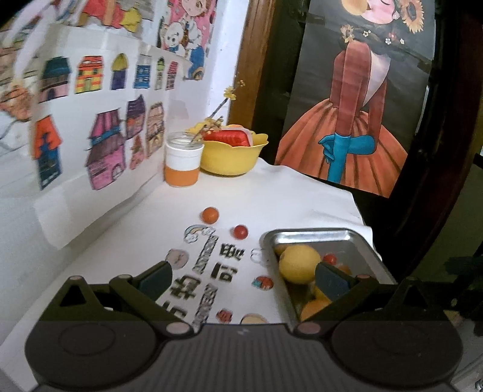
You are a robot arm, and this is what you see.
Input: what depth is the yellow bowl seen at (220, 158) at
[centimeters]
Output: 51.4 cm
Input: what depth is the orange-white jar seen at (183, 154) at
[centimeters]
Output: 43.6 cm
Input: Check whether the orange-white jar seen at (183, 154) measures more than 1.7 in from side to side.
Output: Yes
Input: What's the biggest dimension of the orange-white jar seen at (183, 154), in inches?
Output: 4.6 in
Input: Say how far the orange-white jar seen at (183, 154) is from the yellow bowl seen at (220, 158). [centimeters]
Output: 10.4 cm
